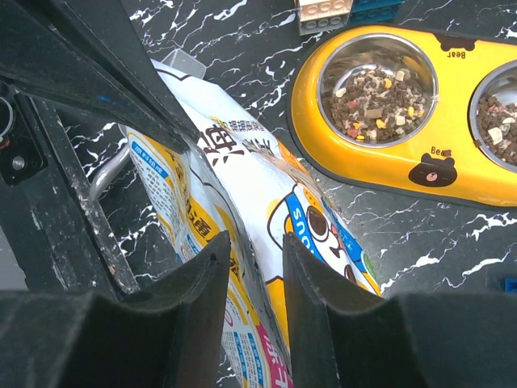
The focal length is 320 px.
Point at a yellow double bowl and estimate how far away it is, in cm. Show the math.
Location: (442, 161)
Edges: (398, 189), (421, 31)
Span in pixels = √((421 - 398)² + (189 - 31)²) = 160 px
True span ≈ 19.1 cm
Distance from the camera = focal length × true span / span in pixels = 320 × 19.1 / 160 = 38.2 cm
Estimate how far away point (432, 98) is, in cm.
36.5
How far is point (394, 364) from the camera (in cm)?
3.6
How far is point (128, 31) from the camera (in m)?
0.105
